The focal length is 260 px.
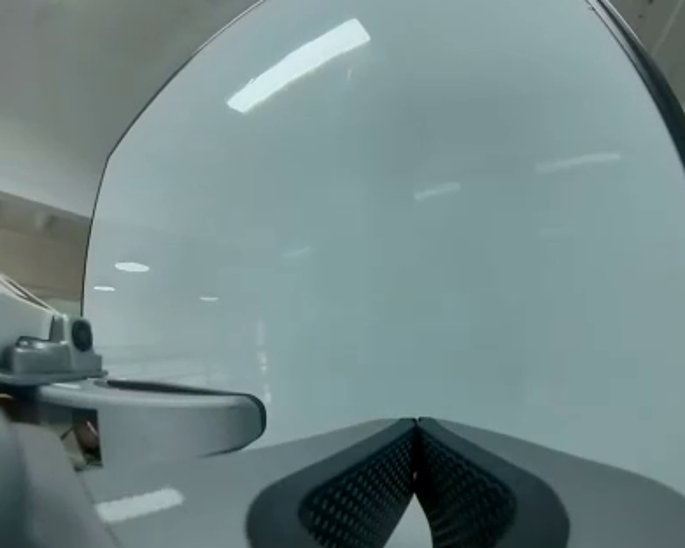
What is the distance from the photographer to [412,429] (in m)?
0.09

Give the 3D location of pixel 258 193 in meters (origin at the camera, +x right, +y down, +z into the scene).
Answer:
(-0.084, -0.078, 0.261)

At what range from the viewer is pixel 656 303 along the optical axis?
8.0 cm

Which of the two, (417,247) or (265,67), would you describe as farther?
(265,67)

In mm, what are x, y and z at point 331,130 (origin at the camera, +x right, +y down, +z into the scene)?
(-14, -126, 224)

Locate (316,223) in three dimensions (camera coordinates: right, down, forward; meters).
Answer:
(-0.022, -0.041, 0.217)

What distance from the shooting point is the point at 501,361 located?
13.0 cm

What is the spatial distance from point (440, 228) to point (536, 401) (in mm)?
125

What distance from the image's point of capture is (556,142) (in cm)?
12.4

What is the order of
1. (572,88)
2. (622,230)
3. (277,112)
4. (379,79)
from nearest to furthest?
(622,230)
(572,88)
(379,79)
(277,112)

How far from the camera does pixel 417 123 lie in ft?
0.59

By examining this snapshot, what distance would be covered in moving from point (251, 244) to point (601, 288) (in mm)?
277

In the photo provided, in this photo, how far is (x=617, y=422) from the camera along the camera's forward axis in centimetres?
8.3

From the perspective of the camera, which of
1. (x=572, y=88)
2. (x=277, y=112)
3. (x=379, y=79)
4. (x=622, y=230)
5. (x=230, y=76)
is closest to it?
(x=622, y=230)

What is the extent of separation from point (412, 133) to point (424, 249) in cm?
9.2

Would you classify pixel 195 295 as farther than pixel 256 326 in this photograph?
Yes

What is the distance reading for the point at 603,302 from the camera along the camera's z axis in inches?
3.94

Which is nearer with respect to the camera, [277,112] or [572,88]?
[572,88]

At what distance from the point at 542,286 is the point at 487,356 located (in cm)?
5.3

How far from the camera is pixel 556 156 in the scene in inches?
4.87

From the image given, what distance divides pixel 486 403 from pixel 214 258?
0.938 feet

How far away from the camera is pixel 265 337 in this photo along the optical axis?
0.23 metres

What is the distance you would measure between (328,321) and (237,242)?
0.13m
